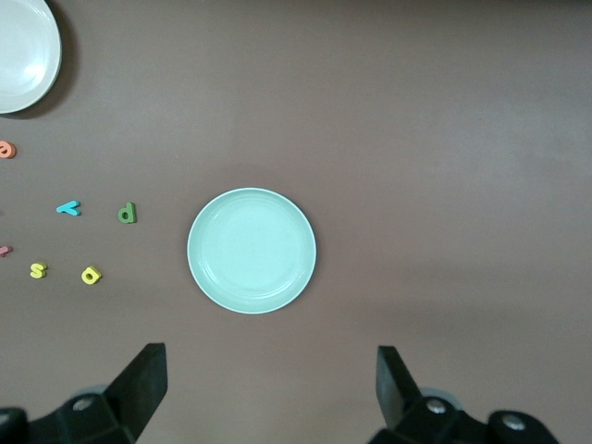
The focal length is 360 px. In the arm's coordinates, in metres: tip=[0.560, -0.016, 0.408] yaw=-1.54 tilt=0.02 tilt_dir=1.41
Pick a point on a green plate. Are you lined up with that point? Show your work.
Green plate: pixel (252, 251)
Going straight down, the gripper lands at: (293, 232)
Gap right in the image ≈ -0.066 m
Gap up in the image ≈ -0.030 m
Image right, in the arm's axes = (cos(yaw), sin(yaw)) = (cos(-1.54), sin(-1.54)) = (0.031, -1.000)
Image up, in the arm's axes = (-sin(yaw), cos(yaw)) = (1.000, 0.031)
Move = gap right × image right + gap up × image up = -0.066 × (0.031, -1.000) + (-0.030) × (1.000, 0.031) = (-0.032, 0.065) m
New position = tip + move = (0.560, -0.016) + (-0.032, 0.065) = (0.528, 0.049) m
Length of the move = √((-0.032)² + 0.065²) = 0.072 m
Lined up (within 0.02 m)? 0.072 ≥ 0.02, so no
